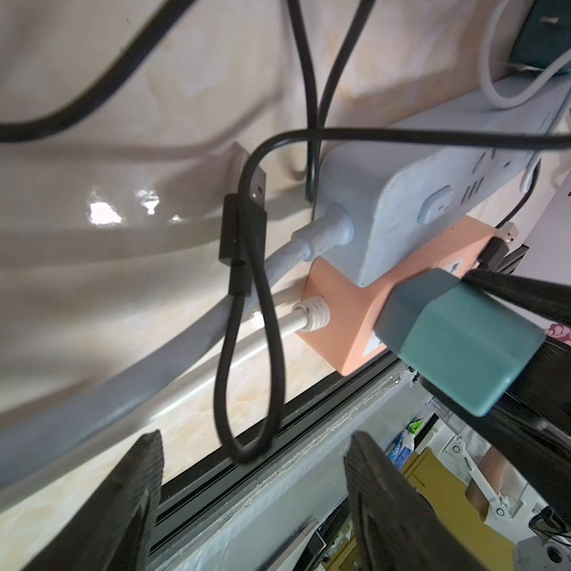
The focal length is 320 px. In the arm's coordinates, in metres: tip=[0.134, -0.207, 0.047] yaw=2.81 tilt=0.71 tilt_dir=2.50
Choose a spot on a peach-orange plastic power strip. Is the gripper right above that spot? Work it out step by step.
Peach-orange plastic power strip: pixel (340, 313)
Spot straight below the gripper: (194, 381)
Offset right in the picture ≈ 0.062 m
Offset up in the picture ≈ 0.003 m
Picture right, in the arm's axes = (cos(yaw), sin(yaw)) = (cos(2.81), sin(2.81)) = (-0.946, 0.326)
Picture up, in the arm's axes = (-sin(yaw), cos(yaw)) = (-0.326, -0.946)
Move = offset right * picture right + offset up * picture up = 0.062 * (-0.946, 0.326) + 0.003 * (-0.326, -0.946) = (-0.060, 0.017) m
New position = tip + move = (0.134, -0.207) + (-0.060, 0.017) = (0.074, -0.190) m
Length of the move = sqrt((-0.060)^2 + 0.017^2) = 0.062 m
Lined up (within 0.02 m)? 0.062 >= 0.02, so no
